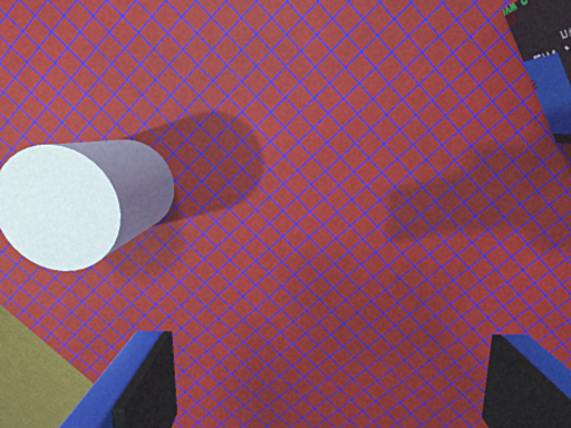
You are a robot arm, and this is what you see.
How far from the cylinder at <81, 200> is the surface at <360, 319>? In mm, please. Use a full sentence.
The actual distance between the surface at <360, 319> and the cylinder at <81, 200> is close to 142 millimetres.
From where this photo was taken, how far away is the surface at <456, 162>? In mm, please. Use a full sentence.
The surface at <456, 162> has a depth from the camera of 173 millimetres.
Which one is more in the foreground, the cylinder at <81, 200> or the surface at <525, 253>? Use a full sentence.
For the cylinder at <81, 200> versus the surface at <525, 253>, closer to the camera is the cylinder at <81, 200>.
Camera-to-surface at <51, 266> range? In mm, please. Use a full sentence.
The range from the camera to the surface at <51, 266> is 134 millimetres.
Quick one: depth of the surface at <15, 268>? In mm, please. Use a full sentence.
The distance between the lens and the surface at <15, 268> is 196 millimetres.
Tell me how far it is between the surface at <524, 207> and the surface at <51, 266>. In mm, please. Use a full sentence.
The actual distance between the surface at <524, 207> and the surface at <51, 266> is close to 206 millimetres.
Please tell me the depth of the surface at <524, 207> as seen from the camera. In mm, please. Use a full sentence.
The camera sees the surface at <524, 207> at a depth of 177 millimetres.
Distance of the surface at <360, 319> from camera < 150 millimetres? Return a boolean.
False
